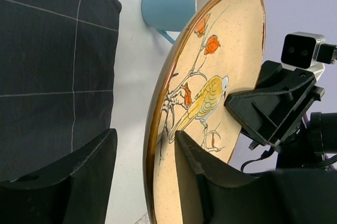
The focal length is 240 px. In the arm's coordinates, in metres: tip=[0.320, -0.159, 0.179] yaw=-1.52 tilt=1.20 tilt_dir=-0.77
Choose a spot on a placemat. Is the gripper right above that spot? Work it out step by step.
Placemat: at (25, 79)
Where the gripper would land: (146, 134)
Offset right in the image ≈ 0.021 m, ignoring height (the point only appears left of the landing spot because of the viewpoint)
Offset up in the image ≈ 0.027 m
Image right, in the arm's axes = (cos(yaw), sin(yaw)) = (cos(-1.52), sin(-1.52)) = (0.051, -0.999)
Image up, in the arm's axes = (-sin(yaw), cos(yaw)) = (0.999, 0.051)
Move = offset right · image right + offset up · image up = 0.021 · (0.051, -0.999) + 0.027 · (0.999, 0.051) = (0.028, -0.020) m
New position = tip + move = (0.320, -0.159) + (0.028, -0.020) = (0.348, -0.179) m
Distance to move = √(0.028² + (-0.020)²) = 0.034 m
Lined up (within 0.02 m)? 0.034 ≥ 0.02, so no
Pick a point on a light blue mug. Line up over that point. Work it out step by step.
Light blue mug: at (175, 3)
Where the gripper would land: (146, 134)
Offset right in the image ≈ 0.226 m
Offset up in the image ≈ 0.134 m
Image right, in the arm's axes = (cos(yaw), sin(yaw)) = (cos(-1.52), sin(-1.52)) = (0.051, -0.999)
Image up, in the arm's axes = (-sin(yaw), cos(yaw)) = (0.999, 0.051)
Move = offset right · image right + offset up · image up = 0.226 · (0.051, -0.999) + 0.134 · (0.999, 0.051) = (0.145, -0.219) m
New position = tip + move = (0.320, -0.159) + (0.145, -0.219) = (0.465, -0.378) m
Distance to move = √(0.145² + (-0.219)²) = 0.263 m
Lined up to begin with (within 0.02 m)? 0.263 ≥ 0.02, so no
